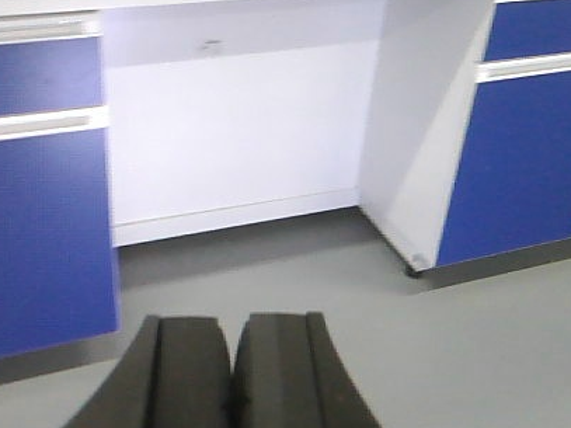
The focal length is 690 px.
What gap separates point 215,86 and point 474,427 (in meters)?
0.843

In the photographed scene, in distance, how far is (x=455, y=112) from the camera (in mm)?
1374

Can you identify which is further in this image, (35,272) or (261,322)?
(35,272)

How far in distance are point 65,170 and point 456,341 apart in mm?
856

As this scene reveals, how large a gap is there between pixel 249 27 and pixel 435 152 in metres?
0.470

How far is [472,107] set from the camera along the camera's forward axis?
132.8 cm

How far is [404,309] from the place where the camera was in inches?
60.42

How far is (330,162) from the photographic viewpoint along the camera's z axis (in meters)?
1.733

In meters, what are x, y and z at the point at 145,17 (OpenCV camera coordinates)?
(-0.279, -0.391, 1.348)

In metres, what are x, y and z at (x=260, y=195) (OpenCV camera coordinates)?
(-0.062, -0.045, 1.702)

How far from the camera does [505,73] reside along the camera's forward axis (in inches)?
51.74

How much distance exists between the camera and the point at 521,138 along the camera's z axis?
142.1 centimetres

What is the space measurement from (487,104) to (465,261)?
486mm

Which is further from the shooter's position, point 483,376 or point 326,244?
point 326,244

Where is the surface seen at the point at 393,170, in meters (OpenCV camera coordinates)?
(0.249, -0.102, 1.625)

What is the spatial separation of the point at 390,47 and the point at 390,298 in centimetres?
55.9

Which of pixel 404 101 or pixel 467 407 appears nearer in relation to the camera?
pixel 467 407

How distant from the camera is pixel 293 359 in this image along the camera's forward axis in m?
0.107

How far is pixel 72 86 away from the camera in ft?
3.334

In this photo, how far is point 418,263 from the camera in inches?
62.70

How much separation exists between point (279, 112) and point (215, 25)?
0.273 meters

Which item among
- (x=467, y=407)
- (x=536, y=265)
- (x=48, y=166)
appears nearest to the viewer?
(x=48, y=166)

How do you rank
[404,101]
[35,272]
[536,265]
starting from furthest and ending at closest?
[536,265]
[404,101]
[35,272]
